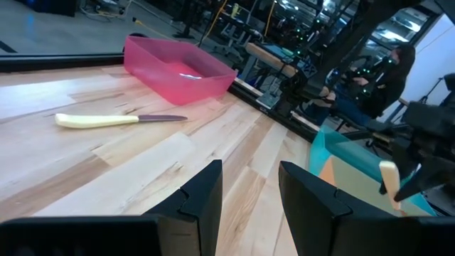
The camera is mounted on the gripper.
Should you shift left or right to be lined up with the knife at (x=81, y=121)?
Left, that's it.

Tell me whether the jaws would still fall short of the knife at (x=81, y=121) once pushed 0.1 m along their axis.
Yes

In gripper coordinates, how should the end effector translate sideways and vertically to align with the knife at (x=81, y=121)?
Go 0.207 m to the left and 0.037 m down.

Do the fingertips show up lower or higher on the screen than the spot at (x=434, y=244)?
In the image, the fingertips appear higher than the spot at (x=434, y=244).

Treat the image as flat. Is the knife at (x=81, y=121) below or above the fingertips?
In the image, the knife at (x=81, y=121) is above the fingertips.

